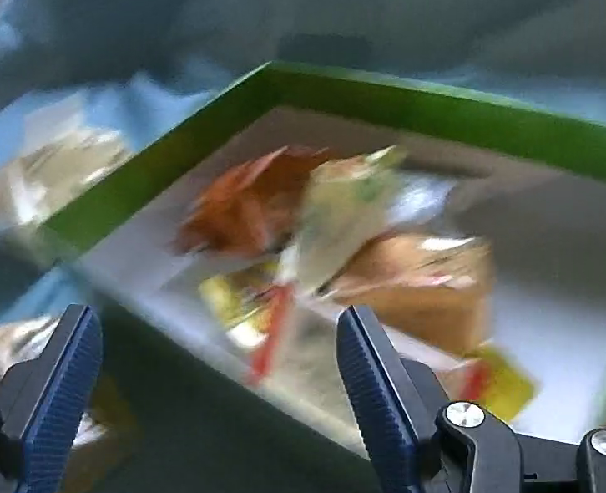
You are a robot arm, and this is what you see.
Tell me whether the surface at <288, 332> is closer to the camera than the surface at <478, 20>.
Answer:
yes
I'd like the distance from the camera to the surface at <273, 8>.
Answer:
0.496m
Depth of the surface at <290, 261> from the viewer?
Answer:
0.263m
